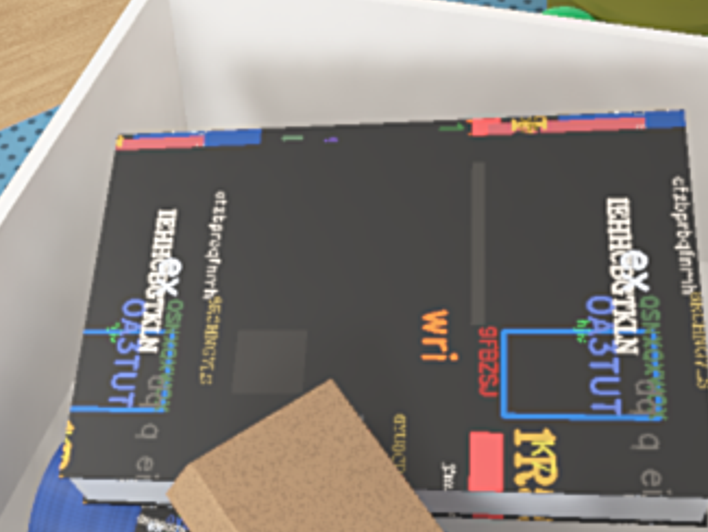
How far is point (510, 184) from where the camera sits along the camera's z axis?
17.23 inches

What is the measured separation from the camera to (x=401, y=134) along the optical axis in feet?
1.49

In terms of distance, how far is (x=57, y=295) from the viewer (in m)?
0.50

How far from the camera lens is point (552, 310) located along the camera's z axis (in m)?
0.41

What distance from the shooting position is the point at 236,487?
13.79 inches

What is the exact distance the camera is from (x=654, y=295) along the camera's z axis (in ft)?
1.34

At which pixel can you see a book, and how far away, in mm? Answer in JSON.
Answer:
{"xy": [417, 304], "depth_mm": 418}

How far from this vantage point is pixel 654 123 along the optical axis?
443mm

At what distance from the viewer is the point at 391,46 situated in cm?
53.6
